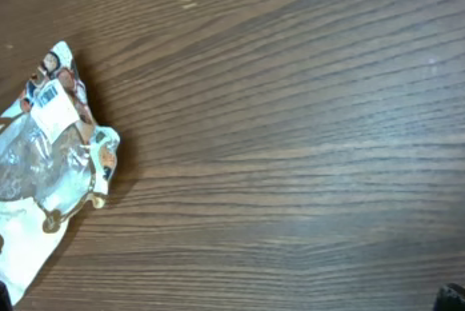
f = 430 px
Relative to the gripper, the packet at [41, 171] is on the left.
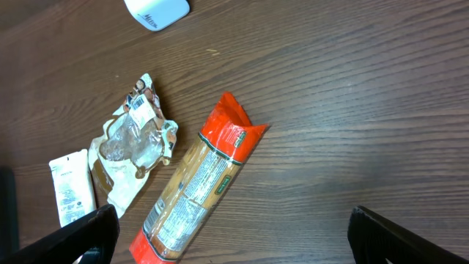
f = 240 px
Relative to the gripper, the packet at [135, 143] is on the left.
